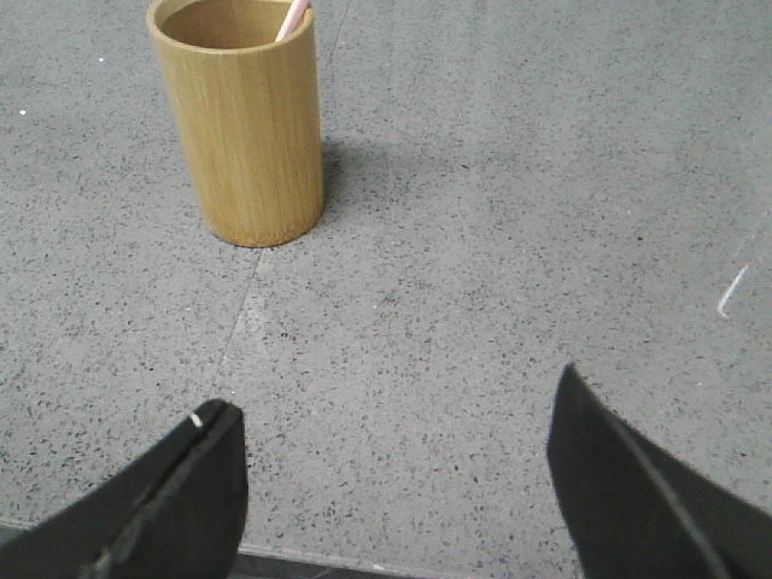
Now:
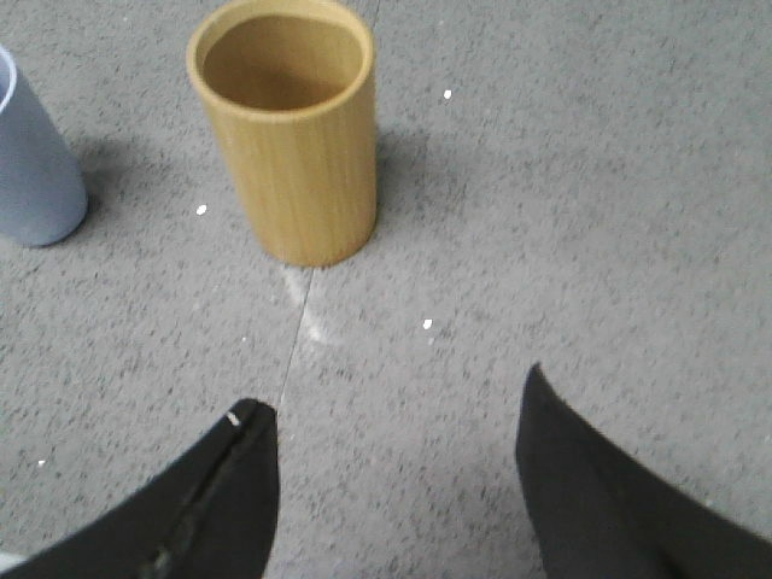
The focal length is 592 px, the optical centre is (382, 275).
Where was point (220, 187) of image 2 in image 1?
[175, 184]
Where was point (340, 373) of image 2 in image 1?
[285, 335]
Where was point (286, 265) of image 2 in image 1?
[236, 245]
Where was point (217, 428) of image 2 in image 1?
on the gripper
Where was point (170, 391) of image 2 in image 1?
[110, 354]
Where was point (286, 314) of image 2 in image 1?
[233, 285]
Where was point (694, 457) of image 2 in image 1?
[632, 400]
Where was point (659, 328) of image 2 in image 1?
[591, 292]
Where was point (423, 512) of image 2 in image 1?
[365, 455]
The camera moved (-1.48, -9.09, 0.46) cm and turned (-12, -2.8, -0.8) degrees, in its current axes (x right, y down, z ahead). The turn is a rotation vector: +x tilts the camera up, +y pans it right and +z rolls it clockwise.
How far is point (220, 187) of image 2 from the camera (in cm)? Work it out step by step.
In image 1: (175, 184)
Lens distortion: small
With the camera's turn undone = (175, 184) rotated by (12, 2.8, 0.8) degrees = (199, 51)
Parallax in y = 51 - 187 = -136 px
Pixels from centre = 51 - 275 = -224 px
Depth = (focal length * move down - pixels from centre * move ahead) / parallax = (592 * (-9.09) - (-224) * 0.46) / (-136) = (-5381.28 - (-103.04)) / (-136) = -5278.24 / (-136) = 38.8 cm
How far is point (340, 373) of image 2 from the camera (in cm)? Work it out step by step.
In image 1: (285, 335)
Lens distortion: small
With the camera's turn undone = (285, 335) rotated by (12, 2.8, 0.8) degrees = (315, 209)
Parallax in y = 209 - 373 = -164 px
Pixels from centre = 209 - 275 = -66 px
Depth = (focal length * move down - pixels from centre * move ahead) / parallax = (592 * (-9.09) - (-66) * 0.46) / (-164) = (-5381.28 - (-30.36)) / (-164) = -5350.92 / (-164) = 32.6 cm
